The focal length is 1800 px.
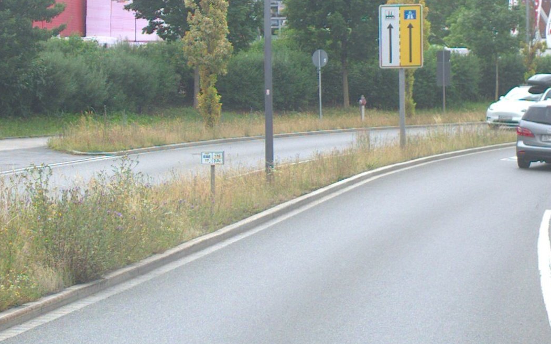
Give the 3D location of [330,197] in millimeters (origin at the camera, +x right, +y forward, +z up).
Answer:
(886, 29183, -403)

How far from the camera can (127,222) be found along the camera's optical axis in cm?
1804

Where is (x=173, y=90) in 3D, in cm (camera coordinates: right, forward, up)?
(-373, 6573, 295)

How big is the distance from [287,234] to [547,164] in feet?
61.3

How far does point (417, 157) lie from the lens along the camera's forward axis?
1652 inches

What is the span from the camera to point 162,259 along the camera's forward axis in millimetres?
18403

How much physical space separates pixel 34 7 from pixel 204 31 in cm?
1388

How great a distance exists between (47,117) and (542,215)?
32086 mm

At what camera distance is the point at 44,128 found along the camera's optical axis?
2207 inches

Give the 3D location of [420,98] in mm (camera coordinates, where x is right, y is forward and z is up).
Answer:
(5448, 67954, 2753)

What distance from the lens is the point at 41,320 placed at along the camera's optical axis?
13775mm

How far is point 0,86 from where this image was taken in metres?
56.5

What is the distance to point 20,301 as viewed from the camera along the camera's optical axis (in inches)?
548

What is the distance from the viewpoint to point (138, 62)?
63.9m

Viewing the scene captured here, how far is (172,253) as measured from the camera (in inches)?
751

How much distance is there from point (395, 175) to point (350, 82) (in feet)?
142

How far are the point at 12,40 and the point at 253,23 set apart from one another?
1450 cm
